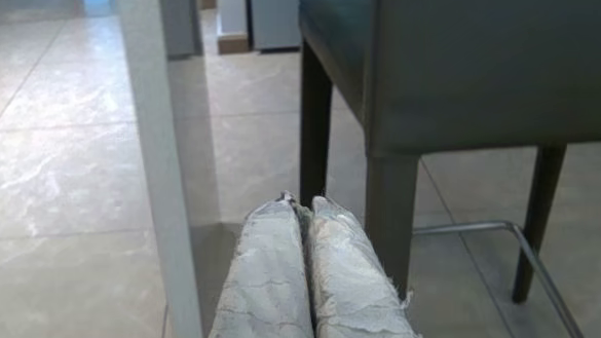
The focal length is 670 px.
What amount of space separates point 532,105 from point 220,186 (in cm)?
114.5

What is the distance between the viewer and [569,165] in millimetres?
1707

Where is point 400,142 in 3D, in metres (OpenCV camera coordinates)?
(0.083, -0.021, 0.585)

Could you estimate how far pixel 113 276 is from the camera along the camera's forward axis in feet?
4.309

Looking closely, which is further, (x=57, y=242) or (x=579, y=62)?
(x=57, y=242)

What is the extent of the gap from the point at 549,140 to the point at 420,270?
75.5 centimetres

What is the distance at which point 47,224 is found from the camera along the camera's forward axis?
1.490 m

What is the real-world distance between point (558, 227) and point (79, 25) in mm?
2204

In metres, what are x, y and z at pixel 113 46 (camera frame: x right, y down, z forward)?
(-0.742, -0.476, 2.631)

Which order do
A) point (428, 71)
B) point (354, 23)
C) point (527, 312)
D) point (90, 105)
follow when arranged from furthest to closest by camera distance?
point (90, 105) → point (527, 312) → point (354, 23) → point (428, 71)

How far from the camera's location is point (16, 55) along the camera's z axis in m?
2.574

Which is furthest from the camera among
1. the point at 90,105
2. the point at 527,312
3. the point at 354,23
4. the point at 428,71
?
the point at 90,105

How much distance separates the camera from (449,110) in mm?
576

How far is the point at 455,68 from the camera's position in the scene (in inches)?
22.04

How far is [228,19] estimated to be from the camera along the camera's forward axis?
8.158 ft

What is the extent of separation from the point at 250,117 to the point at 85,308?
3.035ft

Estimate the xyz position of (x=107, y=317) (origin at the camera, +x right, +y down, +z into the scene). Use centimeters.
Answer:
(-36.4, 27.9, 119.5)

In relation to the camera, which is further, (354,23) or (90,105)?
(90,105)

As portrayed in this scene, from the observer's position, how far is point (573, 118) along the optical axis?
59.8cm

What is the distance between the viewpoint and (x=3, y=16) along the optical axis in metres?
3.066

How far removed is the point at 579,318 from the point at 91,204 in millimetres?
1080

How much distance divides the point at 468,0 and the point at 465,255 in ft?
3.015

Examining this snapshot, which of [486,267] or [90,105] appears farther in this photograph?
[90,105]
